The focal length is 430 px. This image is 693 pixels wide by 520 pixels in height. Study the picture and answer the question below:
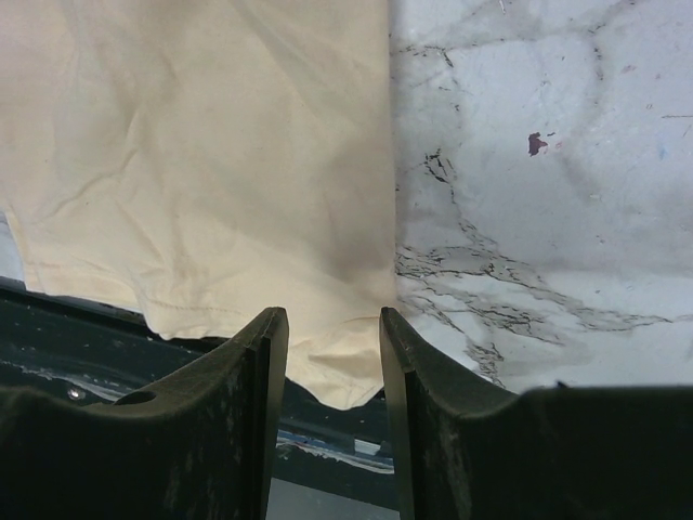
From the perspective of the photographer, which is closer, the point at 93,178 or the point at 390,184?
the point at 390,184

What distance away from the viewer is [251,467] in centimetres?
9.6

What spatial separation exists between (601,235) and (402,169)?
77mm

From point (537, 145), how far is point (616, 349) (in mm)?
104

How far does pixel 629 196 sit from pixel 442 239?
6.6 cm

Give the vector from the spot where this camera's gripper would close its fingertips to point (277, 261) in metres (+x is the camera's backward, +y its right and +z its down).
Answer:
(-0.032, -0.025, -0.020)

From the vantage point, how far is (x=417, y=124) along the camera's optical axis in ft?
0.469

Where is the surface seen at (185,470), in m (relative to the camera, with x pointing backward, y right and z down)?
(-0.060, -0.024, 0.030)

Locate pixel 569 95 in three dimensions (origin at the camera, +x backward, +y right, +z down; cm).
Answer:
(-12.9, 6.7, -5.1)

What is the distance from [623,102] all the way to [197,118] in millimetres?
141

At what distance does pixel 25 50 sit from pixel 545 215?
0.200 meters

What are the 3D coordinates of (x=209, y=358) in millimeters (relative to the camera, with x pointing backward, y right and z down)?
(-98, -33, 22)

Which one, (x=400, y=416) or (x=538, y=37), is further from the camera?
(x=538, y=37)

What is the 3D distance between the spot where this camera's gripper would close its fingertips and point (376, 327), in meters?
0.044

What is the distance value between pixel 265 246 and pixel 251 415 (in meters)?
0.092

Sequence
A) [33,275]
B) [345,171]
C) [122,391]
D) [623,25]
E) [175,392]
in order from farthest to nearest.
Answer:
[122,391], [33,275], [345,171], [623,25], [175,392]

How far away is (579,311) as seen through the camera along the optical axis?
0.176 m

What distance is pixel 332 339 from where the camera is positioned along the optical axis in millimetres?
193

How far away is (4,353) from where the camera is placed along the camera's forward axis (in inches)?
11.30

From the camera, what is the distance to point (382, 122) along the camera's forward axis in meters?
0.142

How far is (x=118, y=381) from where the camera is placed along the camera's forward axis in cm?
28.4

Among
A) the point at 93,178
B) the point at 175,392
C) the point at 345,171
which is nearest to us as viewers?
the point at 175,392

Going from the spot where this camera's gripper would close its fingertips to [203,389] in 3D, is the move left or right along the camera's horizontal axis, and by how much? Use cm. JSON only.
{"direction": "left", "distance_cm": 2.2}

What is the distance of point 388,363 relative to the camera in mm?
118

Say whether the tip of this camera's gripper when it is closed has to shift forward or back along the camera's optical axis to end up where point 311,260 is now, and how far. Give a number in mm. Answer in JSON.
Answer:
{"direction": "forward", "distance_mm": 26}

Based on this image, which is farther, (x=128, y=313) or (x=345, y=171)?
(x=128, y=313)

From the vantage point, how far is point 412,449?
0.077 m
